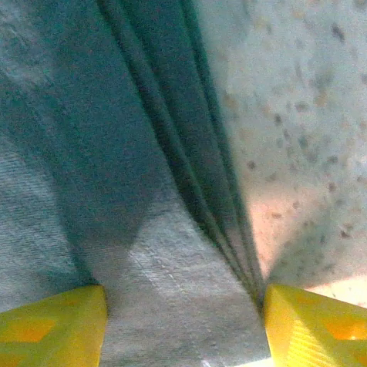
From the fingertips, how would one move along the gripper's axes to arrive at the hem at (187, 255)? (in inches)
0.0 inches right; 0.7 inches up; 0.1 inches back
